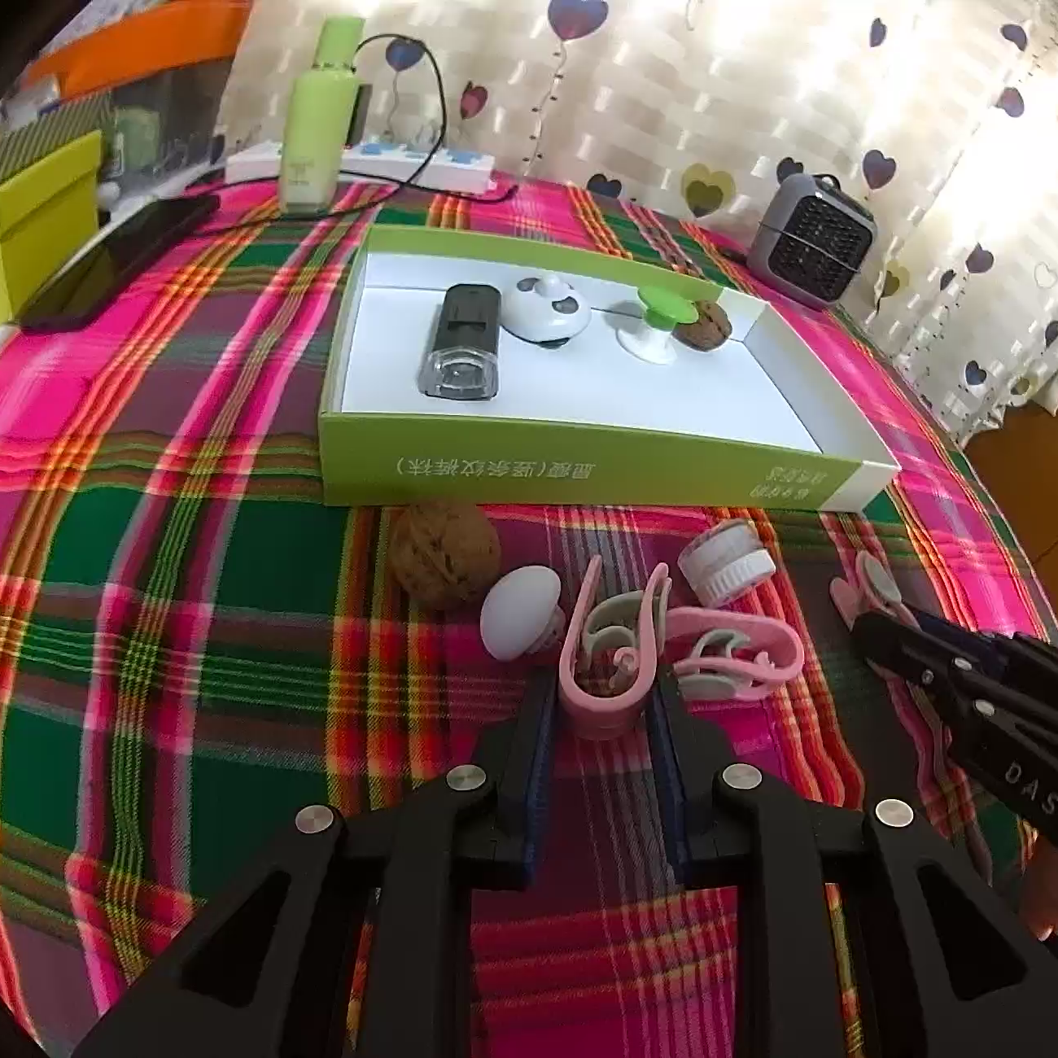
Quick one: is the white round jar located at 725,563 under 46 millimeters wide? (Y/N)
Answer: Y
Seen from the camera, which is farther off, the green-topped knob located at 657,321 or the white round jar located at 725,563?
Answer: The green-topped knob, by depth.
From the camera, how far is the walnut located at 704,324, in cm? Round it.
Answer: Looks like 25 centimeters.
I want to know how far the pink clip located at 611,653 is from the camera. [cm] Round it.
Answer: That's 12 centimeters.
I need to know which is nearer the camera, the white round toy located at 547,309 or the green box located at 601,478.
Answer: That's the green box.
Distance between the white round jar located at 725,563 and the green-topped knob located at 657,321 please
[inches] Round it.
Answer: ~6 inches
